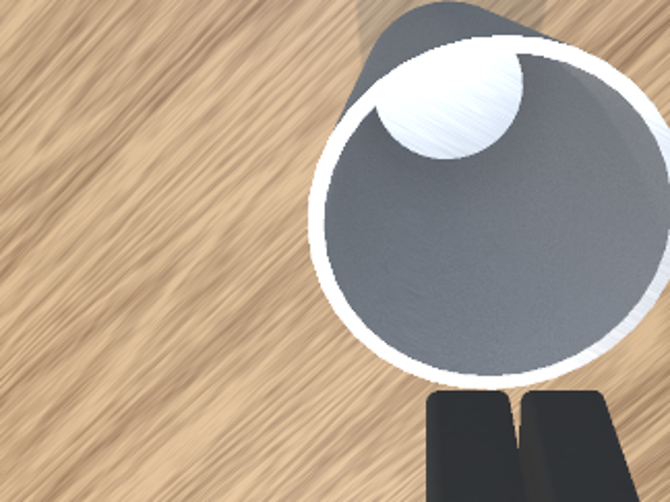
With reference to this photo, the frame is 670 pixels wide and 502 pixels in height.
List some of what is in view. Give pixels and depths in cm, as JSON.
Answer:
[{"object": "cup", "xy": [493, 201], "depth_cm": 24.8}]

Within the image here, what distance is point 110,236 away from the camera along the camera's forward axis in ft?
0.970

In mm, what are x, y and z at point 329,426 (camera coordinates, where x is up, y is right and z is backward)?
(-60, -1, -323)

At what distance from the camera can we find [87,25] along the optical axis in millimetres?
268

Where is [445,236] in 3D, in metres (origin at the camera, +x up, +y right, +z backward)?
(0.004, 0.029, -0.236)

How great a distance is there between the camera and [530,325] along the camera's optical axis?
198mm

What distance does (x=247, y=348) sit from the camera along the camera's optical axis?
311 mm

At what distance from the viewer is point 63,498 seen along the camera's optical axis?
0.337 metres

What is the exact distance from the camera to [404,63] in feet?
0.526

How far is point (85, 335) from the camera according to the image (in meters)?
0.310

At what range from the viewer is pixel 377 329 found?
7.29 inches
